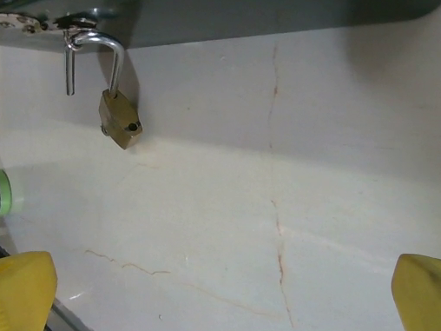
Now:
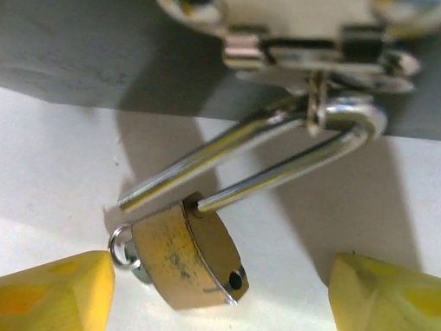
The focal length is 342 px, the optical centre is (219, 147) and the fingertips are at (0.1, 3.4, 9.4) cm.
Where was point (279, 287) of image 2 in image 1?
[166, 133]
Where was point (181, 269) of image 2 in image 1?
[111, 124]
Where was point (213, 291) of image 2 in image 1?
[123, 132]
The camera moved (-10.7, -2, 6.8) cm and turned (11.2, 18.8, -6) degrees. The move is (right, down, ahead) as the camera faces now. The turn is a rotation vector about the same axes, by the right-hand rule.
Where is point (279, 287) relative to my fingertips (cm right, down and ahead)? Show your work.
Match in image 1: (166, 133)
Lens distortion: small
With the camera's turn undone = (166, 133) rotated by (-11.2, -18.8, 6) degrees = (37, 190)
Parallax in x = 37 - 279 = -242 px
Pixels from centre = 37 - 219 = -182 px
Depth = (focal length * move right - pixels from centre * move ahead) / parallax = (342 * (-10.7) - (-182) * 6.8) / (-242) = (-3659.4 - (-1237.6)) / (-242) = -2421.8 / (-242) = 10.0 cm
Right of the camera = (x - centre x) * depth / focal length = (279 - 219) * 10.0 / 342 = 1.8 cm
Down from the camera = (y - centre y) * depth / focal length = (287 - 147) * 10.0 / 342 = 4.1 cm
From the fingertips = (right, down, depth) - fingertips = (1.8, 4.1, 10.0) - (0.1, 3.4, 9.4) = (1.7, 0.7, 0.6) cm
If I closed now, would that point be between the fingertips? yes
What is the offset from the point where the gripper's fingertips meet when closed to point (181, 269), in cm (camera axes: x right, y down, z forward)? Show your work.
Match in image 1: (111, 124)
Lens distortion: small
With the camera's turn undone = (111, 124) rotated by (-11.2, -18.8, 6) degrees = (-33, 174)
Parallax in x = -33 - 181 = -214 px
Pixels from centre = -33 - 219 = -252 px
Depth = (focal length * move right - pixels from centre * move ahead) / parallax = (342 * (-10.7) - (-252) * 6.8) / (-214) = (-3659.4 - (-1713.6)) / (-214) = -1945.8 / (-214) = 9.1 cm
Right of the camera = (x - centre x) * depth / focal length = (181 - 219) * 9.1 / 342 = -1.0 cm
Down from the camera = (y - centre y) * depth / focal length = (269 - 147) * 9.1 / 342 = 3.2 cm
From the fingertips = (right, down, depth) - fingertips = (-1.0, 3.2, 9.1) - (0.1, 3.4, 9.4) = (-1.1, -0.2, -0.3) cm
If I closed now, would that point be between the fingertips? yes
